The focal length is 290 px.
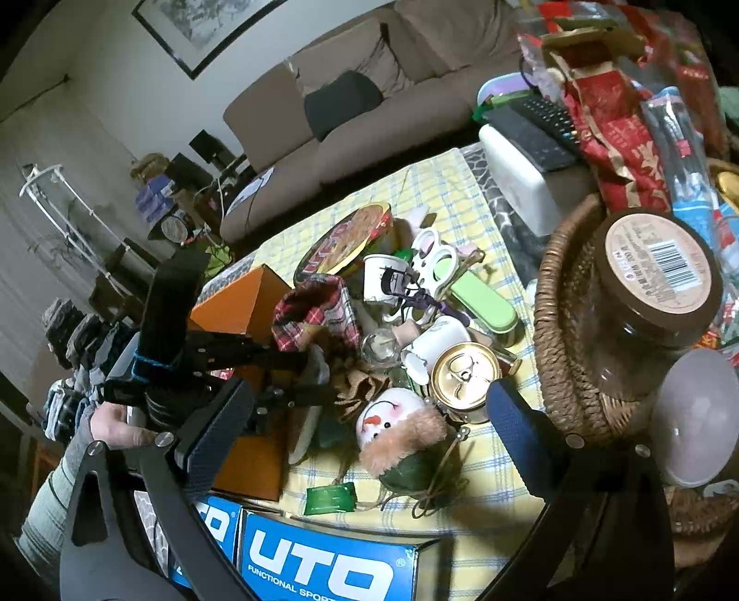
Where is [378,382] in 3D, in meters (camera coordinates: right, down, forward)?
(0.008, 0.068, 0.227)

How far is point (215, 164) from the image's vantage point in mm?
1614

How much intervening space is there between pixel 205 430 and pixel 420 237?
0.289 m

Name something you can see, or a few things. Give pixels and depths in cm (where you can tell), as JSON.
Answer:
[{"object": "green packet", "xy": [330, 499], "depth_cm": 21.4}, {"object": "jar", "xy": [656, 296]}, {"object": "snowman doll", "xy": [393, 426], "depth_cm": 20.1}, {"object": "wicker basket", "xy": [554, 324], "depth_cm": 15.2}]

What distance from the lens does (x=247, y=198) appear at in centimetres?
121.4

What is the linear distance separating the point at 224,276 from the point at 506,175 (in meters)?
0.743

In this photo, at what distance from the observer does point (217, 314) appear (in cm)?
45.9

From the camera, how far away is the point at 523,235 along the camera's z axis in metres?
0.284

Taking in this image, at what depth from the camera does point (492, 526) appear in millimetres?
145

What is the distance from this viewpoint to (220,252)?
4.820ft

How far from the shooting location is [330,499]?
0.702 ft

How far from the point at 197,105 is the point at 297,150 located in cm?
91.0

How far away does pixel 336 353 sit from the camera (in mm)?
265

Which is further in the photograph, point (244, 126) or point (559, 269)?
point (244, 126)

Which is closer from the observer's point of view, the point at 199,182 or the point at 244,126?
the point at 244,126

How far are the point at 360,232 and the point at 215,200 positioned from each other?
129.1cm

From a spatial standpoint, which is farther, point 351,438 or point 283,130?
point 283,130

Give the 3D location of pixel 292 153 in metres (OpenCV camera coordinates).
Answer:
(-0.411, -0.788, 1.376)
